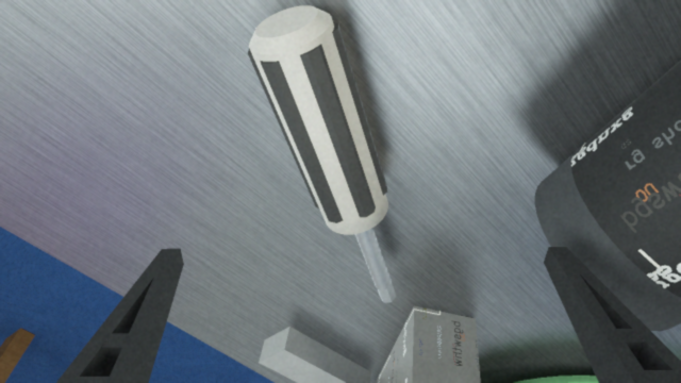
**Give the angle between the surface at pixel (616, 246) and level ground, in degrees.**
43 degrees

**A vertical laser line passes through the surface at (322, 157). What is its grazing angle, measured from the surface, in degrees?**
86 degrees

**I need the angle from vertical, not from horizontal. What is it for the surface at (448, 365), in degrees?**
0 degrees

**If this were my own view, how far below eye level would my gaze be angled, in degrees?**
46 degrees

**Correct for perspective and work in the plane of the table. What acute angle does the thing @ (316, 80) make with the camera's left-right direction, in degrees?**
74 degrees

